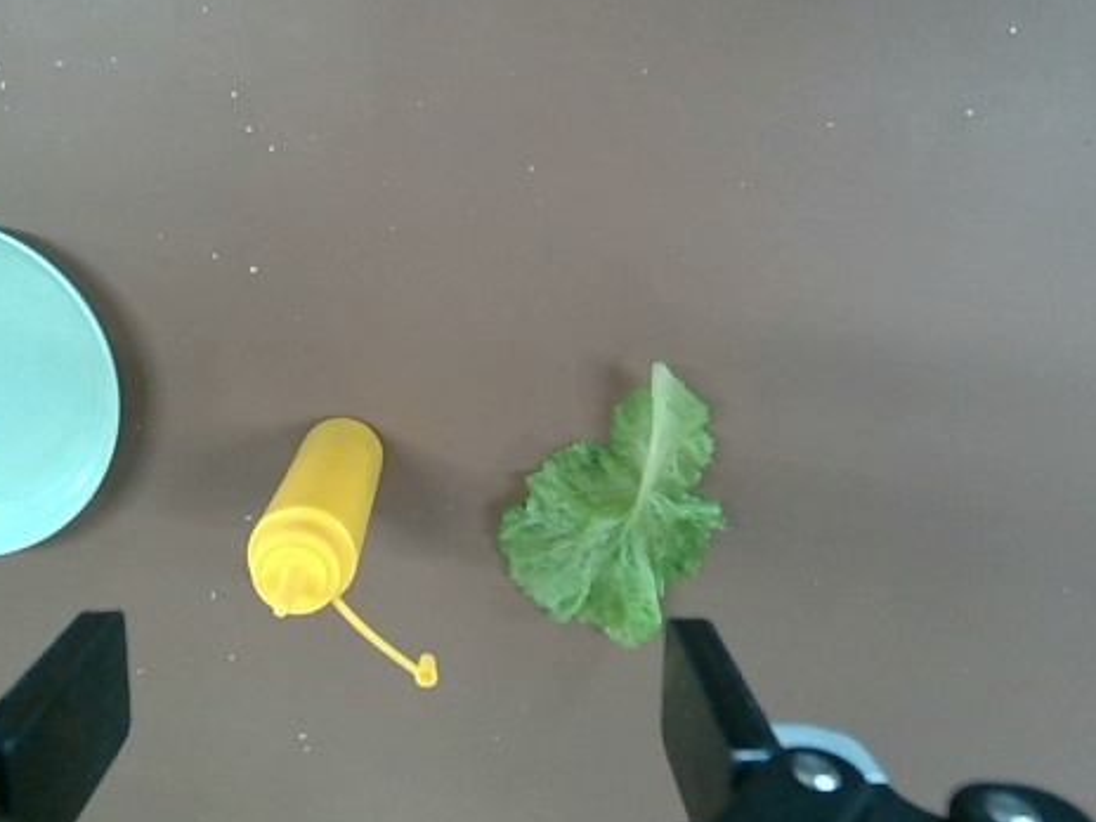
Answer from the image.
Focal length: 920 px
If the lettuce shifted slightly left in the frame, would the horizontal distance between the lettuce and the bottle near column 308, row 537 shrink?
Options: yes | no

yes

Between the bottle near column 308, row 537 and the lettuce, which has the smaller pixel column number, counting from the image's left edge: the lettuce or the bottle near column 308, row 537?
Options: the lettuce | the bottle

the bottle

